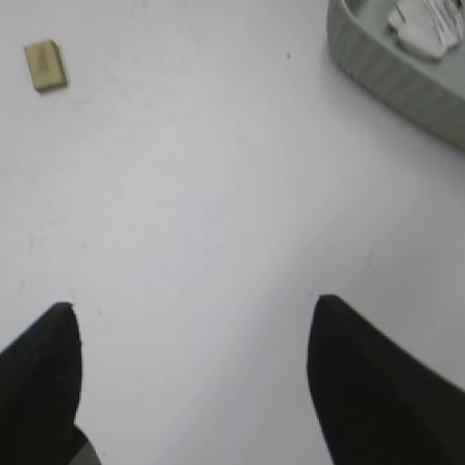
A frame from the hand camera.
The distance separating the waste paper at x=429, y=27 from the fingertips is 307 millimetres.
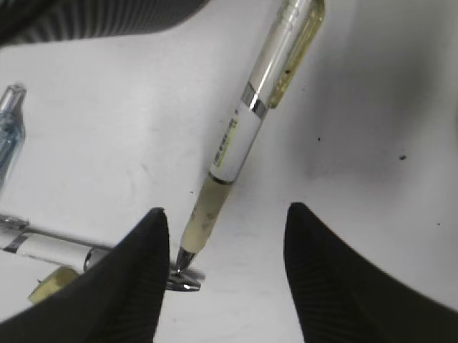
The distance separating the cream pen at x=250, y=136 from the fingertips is 43 millimetres.
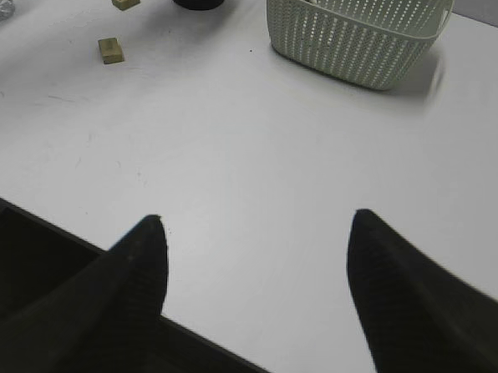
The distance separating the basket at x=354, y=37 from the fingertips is 373 millimetres.
